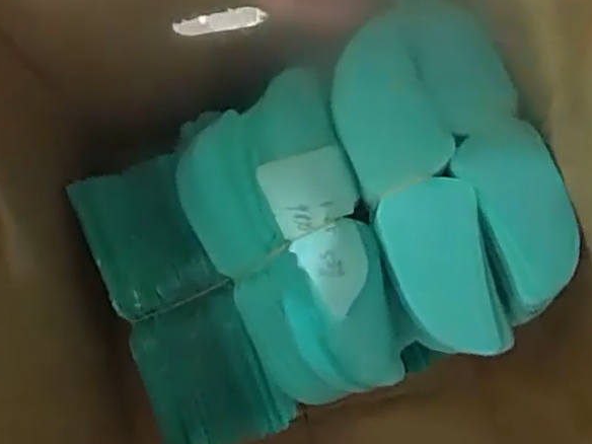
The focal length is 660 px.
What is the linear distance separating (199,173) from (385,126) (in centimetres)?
14.0

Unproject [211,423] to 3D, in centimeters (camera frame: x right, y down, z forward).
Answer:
(-6.0, 14.5, 49.5)

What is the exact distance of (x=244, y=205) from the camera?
18.53 inches

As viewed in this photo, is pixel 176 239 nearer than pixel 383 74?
No

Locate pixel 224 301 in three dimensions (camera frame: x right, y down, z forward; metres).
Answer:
(-0.052, 0.058, 0.499)

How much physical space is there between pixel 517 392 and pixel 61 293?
36.1cm

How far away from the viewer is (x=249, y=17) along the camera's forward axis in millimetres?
487

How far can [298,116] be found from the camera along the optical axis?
17.79 inches

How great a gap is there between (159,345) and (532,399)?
28.2 centimetres

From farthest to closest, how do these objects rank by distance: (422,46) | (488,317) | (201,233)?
1. (201,233)
2. (422,46)
3. (488,317)

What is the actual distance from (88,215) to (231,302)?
12.4cm

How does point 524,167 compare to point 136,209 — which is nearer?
point 524,167

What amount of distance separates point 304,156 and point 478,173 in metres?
0.115

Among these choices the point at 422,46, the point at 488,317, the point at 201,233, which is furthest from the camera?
the point at 201,233

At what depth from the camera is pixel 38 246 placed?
0.516m

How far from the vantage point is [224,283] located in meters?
0.500

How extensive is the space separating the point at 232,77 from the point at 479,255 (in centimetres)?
24.8

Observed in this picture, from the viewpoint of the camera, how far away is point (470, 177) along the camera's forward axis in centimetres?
41.7

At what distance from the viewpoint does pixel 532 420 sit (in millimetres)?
500

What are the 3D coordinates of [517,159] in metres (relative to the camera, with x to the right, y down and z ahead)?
(0.143, -0.040, 0.416)

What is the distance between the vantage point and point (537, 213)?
407 mm

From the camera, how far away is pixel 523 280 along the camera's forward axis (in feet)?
1.321

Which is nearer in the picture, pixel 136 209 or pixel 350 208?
pixel 350 208
